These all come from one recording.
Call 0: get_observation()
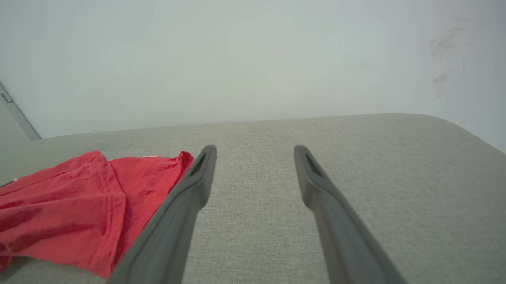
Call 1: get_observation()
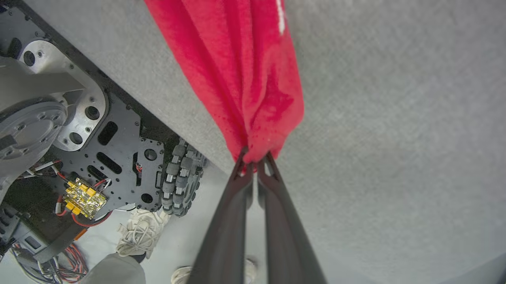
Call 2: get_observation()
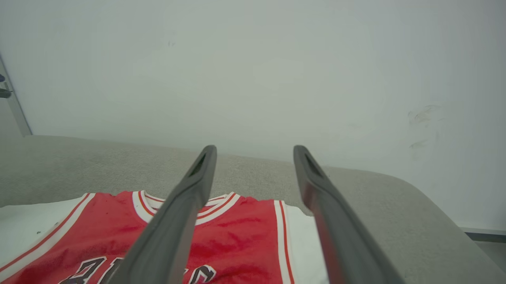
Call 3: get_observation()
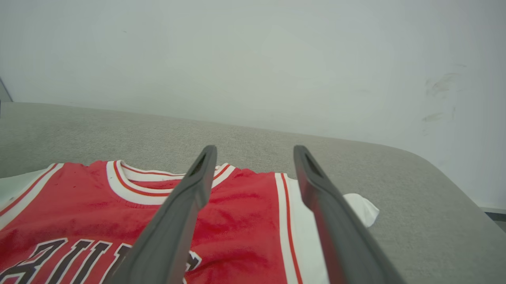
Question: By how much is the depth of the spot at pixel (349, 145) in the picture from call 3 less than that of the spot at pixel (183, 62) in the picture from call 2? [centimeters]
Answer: 17.5 centimeters

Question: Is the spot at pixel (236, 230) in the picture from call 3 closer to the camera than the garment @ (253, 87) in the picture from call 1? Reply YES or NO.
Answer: NO

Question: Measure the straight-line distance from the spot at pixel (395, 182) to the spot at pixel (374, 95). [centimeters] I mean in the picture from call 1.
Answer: 7.8 centimeters

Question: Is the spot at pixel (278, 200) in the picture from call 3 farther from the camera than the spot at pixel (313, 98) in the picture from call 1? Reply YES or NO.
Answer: YES

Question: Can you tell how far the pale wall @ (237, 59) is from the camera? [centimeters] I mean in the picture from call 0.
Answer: 52.4 centimeters

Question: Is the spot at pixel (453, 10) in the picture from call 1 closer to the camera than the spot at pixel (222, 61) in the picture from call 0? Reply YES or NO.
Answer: YES

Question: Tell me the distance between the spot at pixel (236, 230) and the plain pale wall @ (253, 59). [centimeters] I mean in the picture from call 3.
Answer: 43.2 centimeters

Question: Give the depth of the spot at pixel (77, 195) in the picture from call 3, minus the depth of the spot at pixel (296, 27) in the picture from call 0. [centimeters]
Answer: -27.2 centimeters

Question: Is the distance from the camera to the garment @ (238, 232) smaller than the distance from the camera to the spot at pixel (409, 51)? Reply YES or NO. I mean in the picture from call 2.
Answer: YES

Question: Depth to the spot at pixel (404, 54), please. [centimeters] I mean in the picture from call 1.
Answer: 10.9 centimeters

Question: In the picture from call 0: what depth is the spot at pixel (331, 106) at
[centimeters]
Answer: 56.4 centimeters

